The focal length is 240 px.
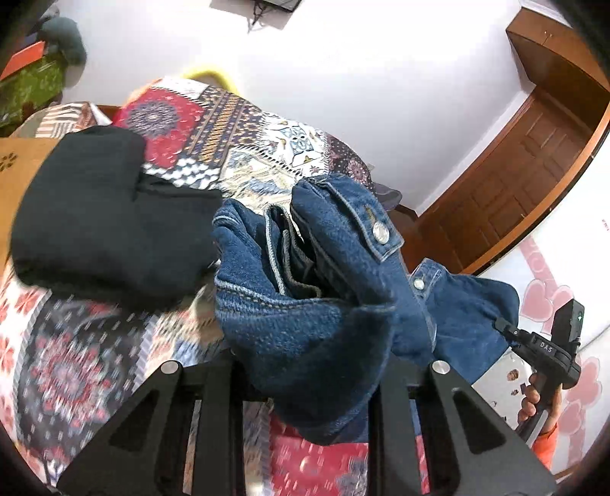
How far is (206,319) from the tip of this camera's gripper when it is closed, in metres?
0.157

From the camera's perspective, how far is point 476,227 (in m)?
1.571

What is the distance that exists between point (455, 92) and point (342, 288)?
1.862 m

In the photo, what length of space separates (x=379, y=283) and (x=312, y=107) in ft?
4.659

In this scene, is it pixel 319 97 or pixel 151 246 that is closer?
pixel 151 246

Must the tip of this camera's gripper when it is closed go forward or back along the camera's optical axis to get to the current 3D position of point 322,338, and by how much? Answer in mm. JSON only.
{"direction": "back", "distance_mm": 65}

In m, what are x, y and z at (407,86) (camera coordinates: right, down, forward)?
(0.644, -1.014, 1.122)

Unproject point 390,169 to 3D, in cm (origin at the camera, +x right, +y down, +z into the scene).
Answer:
(68.5, -61.7, 173.0)

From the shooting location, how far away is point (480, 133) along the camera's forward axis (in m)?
1.443

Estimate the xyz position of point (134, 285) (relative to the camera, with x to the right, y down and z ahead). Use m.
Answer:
(-0.135, 0.031, 0.147)

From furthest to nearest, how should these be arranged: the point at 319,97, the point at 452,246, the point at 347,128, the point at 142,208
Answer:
1. the point at 452,246
2. the point at 347,128
3. the point at 319,97
4. the point at 142,208

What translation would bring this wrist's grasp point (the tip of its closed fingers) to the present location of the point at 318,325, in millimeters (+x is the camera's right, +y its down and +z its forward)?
(4, -11, -63)

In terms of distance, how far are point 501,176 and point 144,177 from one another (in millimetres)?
2203

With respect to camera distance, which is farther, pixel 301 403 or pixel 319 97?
pixel 319 97

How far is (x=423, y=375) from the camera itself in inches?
2.58

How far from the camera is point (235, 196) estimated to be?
350 mm

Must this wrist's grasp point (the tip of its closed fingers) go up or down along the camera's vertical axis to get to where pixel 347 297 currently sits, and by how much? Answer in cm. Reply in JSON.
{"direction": "up", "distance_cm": 1.9}

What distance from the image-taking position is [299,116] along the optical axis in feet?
4.107

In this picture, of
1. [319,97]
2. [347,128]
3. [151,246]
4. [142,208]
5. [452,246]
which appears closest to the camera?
[151,246]

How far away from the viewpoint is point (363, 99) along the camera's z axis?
3.948 feet

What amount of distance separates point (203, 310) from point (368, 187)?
63.5 centimetres

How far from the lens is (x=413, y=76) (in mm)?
1061

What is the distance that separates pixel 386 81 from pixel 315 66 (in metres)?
0.448

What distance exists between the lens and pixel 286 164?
1.719 ft

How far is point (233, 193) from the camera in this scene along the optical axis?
1.166ft

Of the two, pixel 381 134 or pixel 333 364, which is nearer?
pixel 333 364
